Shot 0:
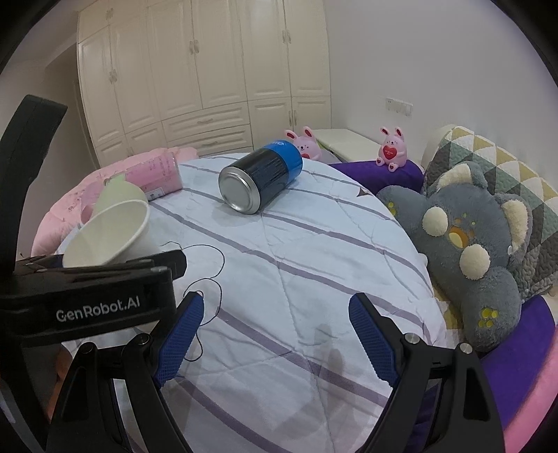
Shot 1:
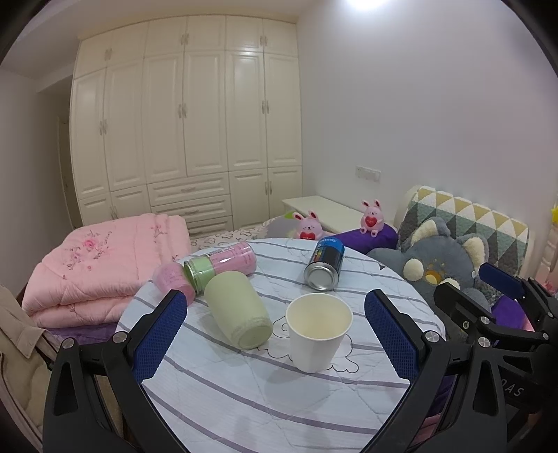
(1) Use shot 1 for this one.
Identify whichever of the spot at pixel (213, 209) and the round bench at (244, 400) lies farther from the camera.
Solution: Measured from the camera, the farther of the spot at pixel (213, 209) and the round bench at (244, 400) is the spot at pixel (213, 209).
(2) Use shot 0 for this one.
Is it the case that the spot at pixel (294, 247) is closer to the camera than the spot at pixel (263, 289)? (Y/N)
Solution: N.
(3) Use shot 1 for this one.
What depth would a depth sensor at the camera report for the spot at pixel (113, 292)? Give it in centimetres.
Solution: The spot at pixel (113, 292) sits 64.3cm from the camera.
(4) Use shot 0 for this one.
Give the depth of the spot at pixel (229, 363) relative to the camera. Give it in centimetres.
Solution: The camera sees the spot at pixel (229, 363) at a depth of 12.5cm.
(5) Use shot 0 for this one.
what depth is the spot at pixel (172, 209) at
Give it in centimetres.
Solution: In camera coordinates, the spot at pixel (172, 209) has a depth of 28.6cm.
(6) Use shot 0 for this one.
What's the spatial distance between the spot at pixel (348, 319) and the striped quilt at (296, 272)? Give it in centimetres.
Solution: The estimated distance from the striped quilt at (296, 272) to the spot at pixel (348, 319) is 6.1cm.
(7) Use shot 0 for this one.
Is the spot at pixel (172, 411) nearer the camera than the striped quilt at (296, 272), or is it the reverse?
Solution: From the camera's viewpoint, the closer of the spot at pixel (172, 411) and the striped quilt at (296, 272) is the spot at pixel (172, 411).
